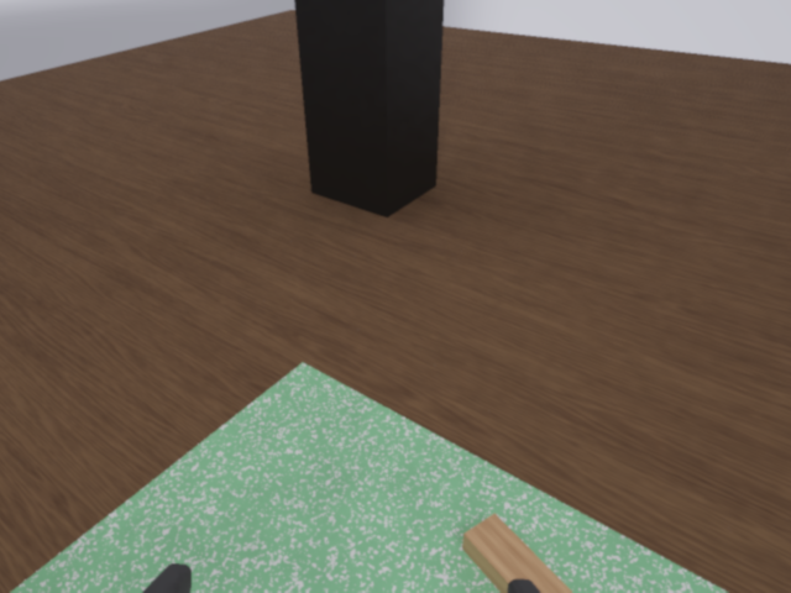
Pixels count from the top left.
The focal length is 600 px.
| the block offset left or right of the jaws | 89 mm right |
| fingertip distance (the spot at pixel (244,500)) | 323 mm |
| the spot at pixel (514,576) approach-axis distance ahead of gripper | 211 mm |
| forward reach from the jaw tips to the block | 221 mm |
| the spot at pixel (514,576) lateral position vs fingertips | 90 mm right |
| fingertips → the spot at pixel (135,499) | 353 mm |
